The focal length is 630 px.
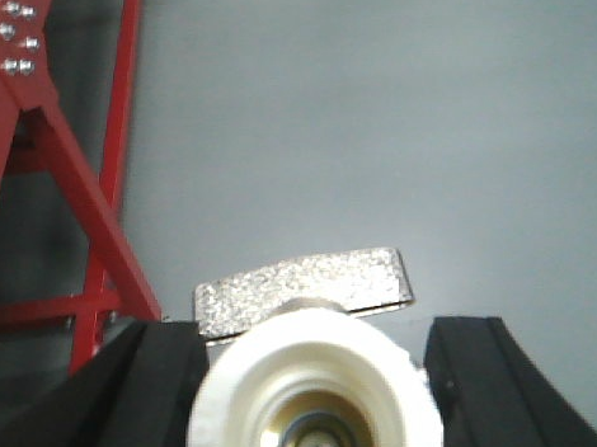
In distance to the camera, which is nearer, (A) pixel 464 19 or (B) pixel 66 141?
(B) pixel 66 141

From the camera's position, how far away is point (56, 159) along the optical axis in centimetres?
90.2

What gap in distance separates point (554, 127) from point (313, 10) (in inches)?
32.44

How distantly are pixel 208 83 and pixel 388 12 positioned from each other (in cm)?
60.3

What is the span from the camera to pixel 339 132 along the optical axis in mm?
1611

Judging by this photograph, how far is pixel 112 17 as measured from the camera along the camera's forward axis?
6.579 ft

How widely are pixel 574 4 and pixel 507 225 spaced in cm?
88.1

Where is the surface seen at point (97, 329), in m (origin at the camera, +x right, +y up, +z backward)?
(-0.408, -0.214, -1.302)

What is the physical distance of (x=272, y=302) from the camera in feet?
4.58

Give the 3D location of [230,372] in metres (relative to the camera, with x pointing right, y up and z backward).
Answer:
(-0.019, -0.041, -0.178)

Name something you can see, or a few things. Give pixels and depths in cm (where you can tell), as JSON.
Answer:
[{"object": "silver lever handle", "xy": [301, 291]}, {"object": "valve", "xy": [247, 403], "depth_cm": 17.9}]

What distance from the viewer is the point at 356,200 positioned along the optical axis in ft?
4.83

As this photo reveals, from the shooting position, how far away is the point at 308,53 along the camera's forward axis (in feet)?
5.96

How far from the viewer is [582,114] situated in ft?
5.18

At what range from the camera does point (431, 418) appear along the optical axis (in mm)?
138

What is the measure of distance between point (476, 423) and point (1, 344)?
1.43m

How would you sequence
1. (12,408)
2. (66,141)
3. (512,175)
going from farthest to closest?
(512,175) > (12,408) > (66,141)

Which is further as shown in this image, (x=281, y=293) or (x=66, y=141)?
(x=281, y=293)
